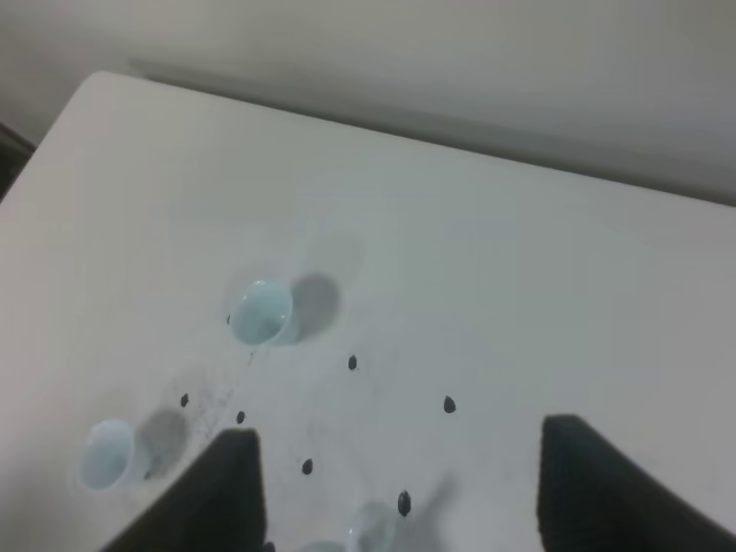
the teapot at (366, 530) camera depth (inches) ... 19
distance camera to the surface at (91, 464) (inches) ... 22
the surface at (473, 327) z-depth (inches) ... 20
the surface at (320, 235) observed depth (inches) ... 23
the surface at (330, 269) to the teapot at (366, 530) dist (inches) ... 8
